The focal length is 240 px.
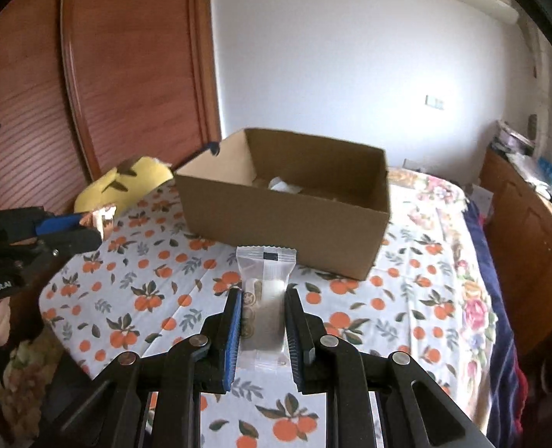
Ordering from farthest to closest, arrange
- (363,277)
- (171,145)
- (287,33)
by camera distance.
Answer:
(287,33), (171,145), (363,277)

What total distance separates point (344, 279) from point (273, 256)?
235mm

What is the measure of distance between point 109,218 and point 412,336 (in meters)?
0.35

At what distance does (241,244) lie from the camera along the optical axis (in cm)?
37.1

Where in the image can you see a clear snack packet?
(266, 287)

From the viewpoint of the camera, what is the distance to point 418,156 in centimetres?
173.1

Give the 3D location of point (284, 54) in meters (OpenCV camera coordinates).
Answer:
(0.092, -1.432, 1.638)

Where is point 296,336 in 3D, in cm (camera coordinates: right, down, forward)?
(0.8, 4.2, 8.2)

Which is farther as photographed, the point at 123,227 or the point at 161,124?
the point at 161,124

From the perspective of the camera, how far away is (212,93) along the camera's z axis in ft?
6.40

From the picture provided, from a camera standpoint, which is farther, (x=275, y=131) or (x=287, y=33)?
(x=287, y=33)

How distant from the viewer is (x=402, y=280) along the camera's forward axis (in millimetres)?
322

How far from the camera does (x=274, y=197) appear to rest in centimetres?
28.8

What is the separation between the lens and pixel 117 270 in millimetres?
331

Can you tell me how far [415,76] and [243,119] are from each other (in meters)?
1.63

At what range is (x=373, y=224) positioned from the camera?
26.1 cm

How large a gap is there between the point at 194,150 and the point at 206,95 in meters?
0.32

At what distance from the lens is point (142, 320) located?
0.867 ft
